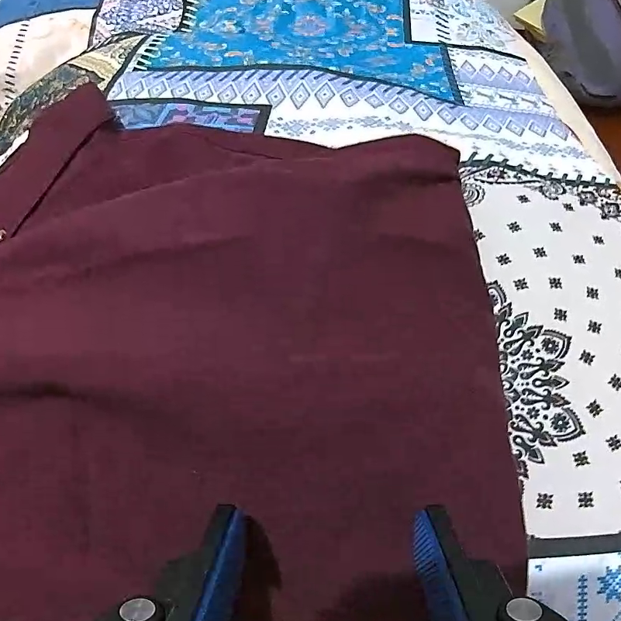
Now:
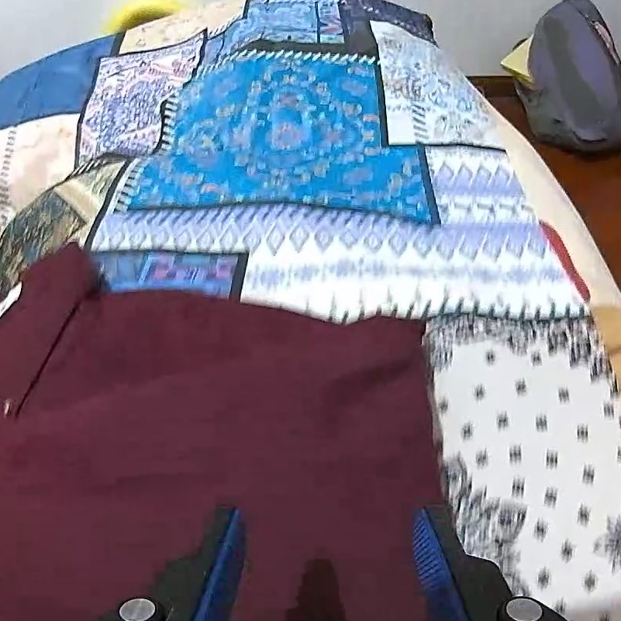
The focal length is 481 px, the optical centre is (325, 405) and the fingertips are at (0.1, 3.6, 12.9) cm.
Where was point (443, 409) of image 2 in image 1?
[478, 236]
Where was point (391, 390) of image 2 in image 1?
[430, 197]
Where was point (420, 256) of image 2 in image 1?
[445, 123]
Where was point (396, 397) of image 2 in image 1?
[434, 210]
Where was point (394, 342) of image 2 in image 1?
[432, 157]
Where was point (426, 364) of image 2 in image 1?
[458, 198]
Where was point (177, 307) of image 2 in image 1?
[198, 136]
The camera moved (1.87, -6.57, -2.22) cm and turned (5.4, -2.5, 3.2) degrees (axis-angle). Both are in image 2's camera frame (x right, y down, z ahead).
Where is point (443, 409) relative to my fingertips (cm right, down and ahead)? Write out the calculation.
Same point in image 1: (478, 236)
Lens distortion: too large to triangulate
Depth ≈ 23.7 cm
Right of the camera = (x − centre x) × depth ÷ focal length = (443 − 325) × 23.7 ÷ 481 = 5.8 cm
Down from the camera = (y − centre y) × depth ÷ focal length = (409 − 405) × 23.7 ÷ 481 = 0.2 cm
From the fingertips = (right, down, depth) − fingertips = (5.8, 0.2, 23.7) − (0.1, 3.6, 12.9) = (5.7, -3.4, 10.8) cm
Would the fingertips close on that exact spot? no
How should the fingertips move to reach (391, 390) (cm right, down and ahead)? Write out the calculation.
Same point in image 1: (430, 197)
Lens distortion: too large to triangulate
Depth ≈ 22.6 cm
Right of the camera = (x − centre x) × depth ÷ focal length = (391 − 325) × 22.6 ÷ 481 = 3.1 cm
Down from the camera = (y − centre y) × depth ÷ focal length = (390 − 405) × 22.6 ÷ 481 = -0.7 cm
From the fingertips = (right, down, depth) − fingertips = (3.1, -0.7, 22.6) − (0.1, 3.6, 12.9) = (3.0, -4.3, 9.7) cm
Would the fingertips close on that exact spot? no
